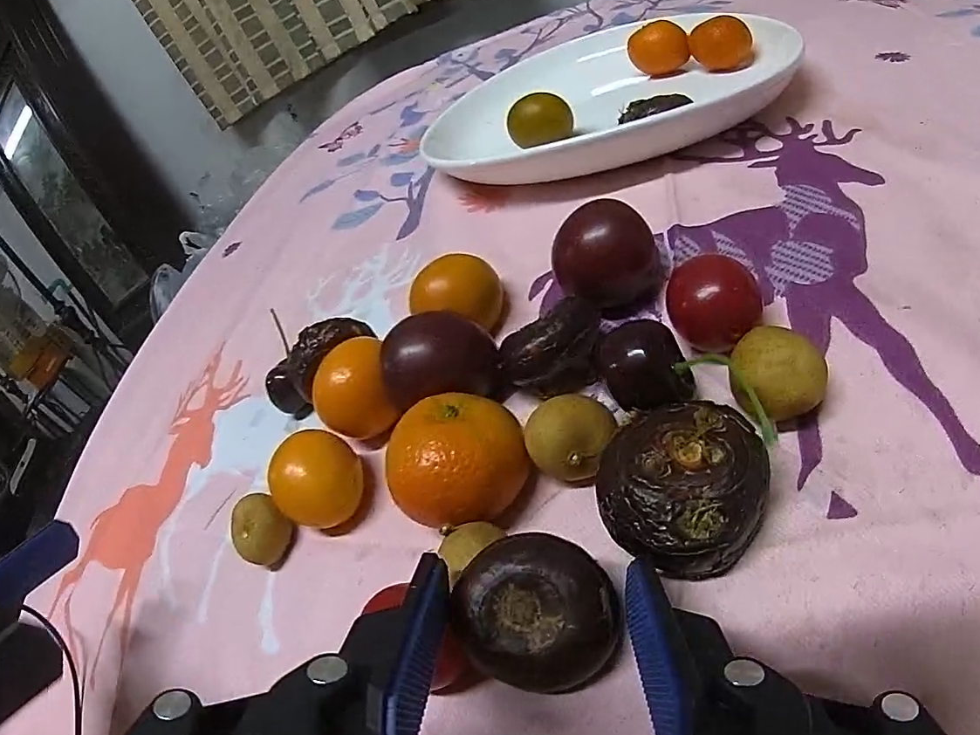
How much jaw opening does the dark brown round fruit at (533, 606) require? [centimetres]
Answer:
3.9
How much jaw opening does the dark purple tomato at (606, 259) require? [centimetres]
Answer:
3.7
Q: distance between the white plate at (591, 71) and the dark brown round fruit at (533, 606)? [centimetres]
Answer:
39.8
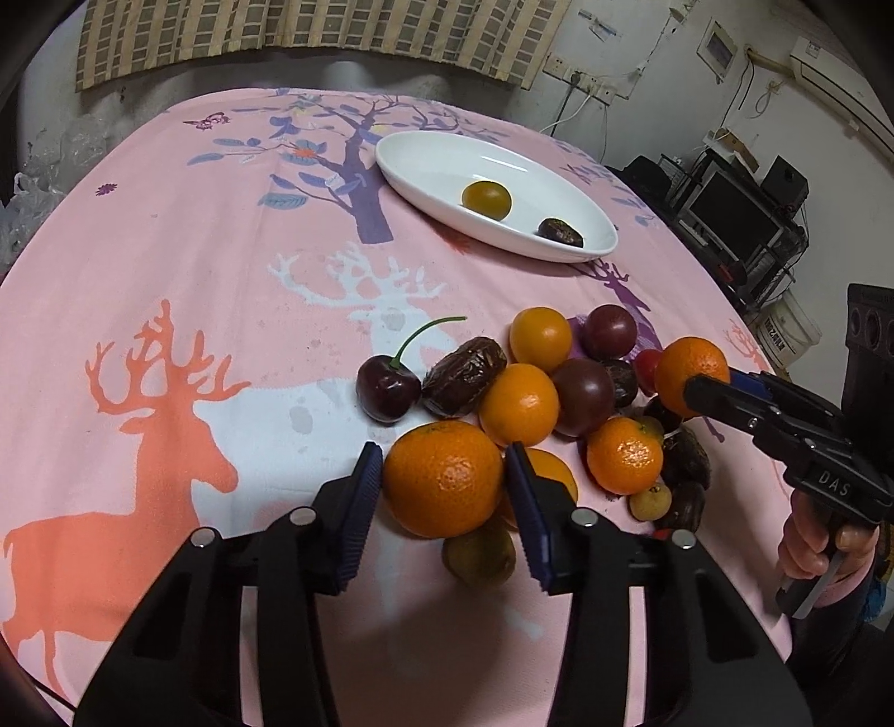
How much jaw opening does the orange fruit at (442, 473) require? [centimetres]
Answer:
4.0
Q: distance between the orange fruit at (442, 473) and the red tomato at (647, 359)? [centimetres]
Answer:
18.5
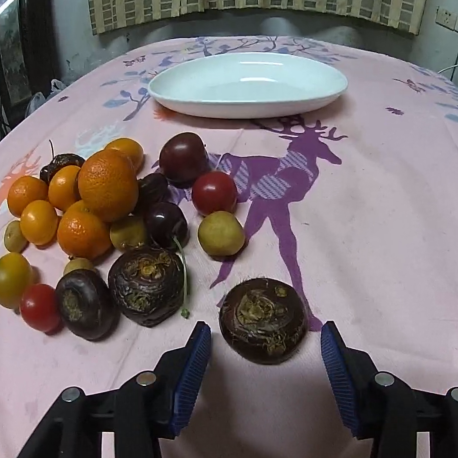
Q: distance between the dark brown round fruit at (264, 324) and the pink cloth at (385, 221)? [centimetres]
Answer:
11.8
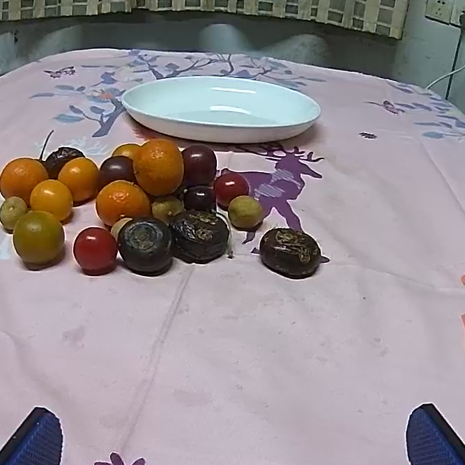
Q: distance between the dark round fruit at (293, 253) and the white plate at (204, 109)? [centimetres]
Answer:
36.9
